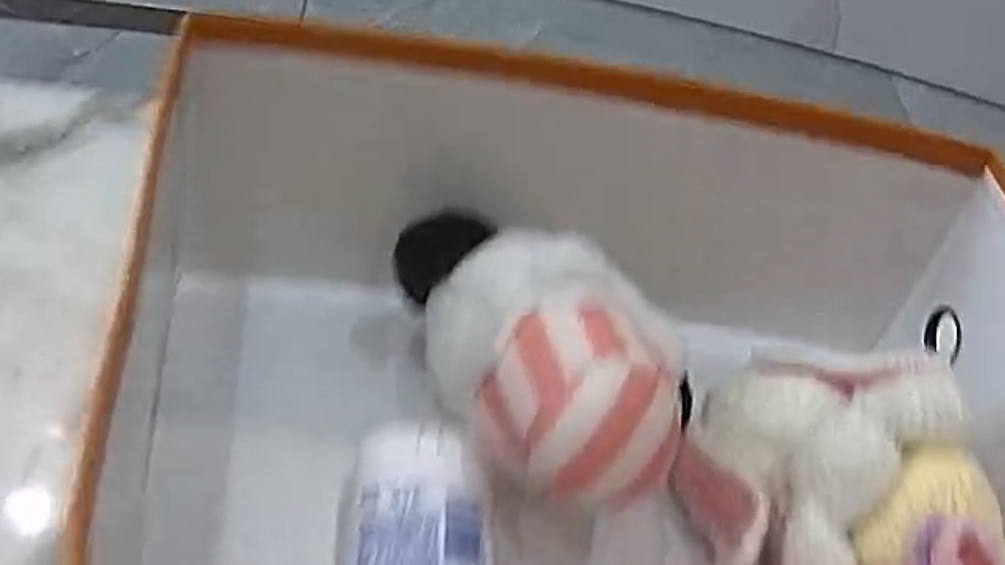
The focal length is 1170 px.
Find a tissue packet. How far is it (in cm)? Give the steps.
Position in the image: (415, 547)
Endpoints: (341, 531), (490, 544)
Span in pixels = √((490 - 341)² + (544 - 531)²) = 150 px
Actual span ≈ 4.4 cm
Distance = focal length × actual span / span in pixels = 1170 × 4.4 / 150 = 34.3 cm
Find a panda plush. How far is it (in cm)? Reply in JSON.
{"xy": [560, 391], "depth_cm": 33.5}
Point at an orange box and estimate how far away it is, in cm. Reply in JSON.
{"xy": [119, 360], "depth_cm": 25.7}
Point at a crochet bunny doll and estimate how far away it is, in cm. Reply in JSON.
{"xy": [856, 469], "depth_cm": 31.9}
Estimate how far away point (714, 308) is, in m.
0.432
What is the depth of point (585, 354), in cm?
33.6
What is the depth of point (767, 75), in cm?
136.5
